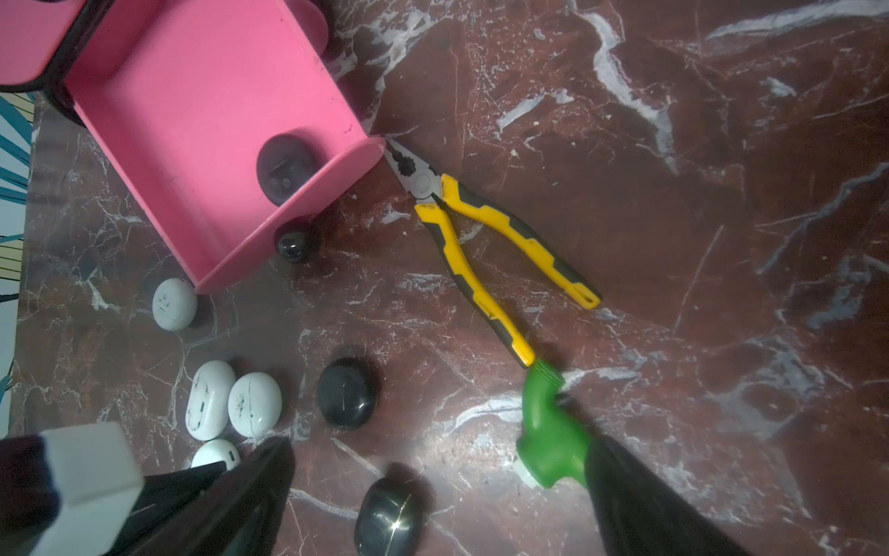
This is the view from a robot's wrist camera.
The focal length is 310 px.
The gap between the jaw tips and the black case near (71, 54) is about 12.5 in.
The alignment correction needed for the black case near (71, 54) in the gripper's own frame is 9.4 in left and 4.6 in up.
